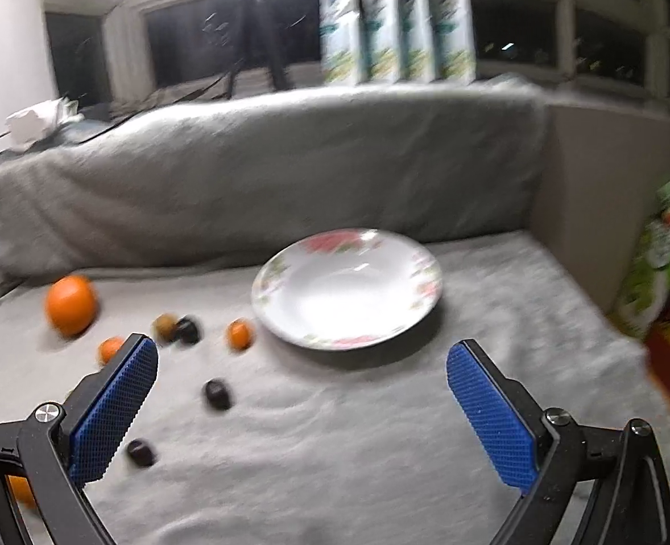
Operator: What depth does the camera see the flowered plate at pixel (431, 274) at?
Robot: That's 13.4 inches.
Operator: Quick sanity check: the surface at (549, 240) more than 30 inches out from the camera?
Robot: No.
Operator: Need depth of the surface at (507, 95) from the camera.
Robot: Roughly 13.7 inches from the viewpoint.
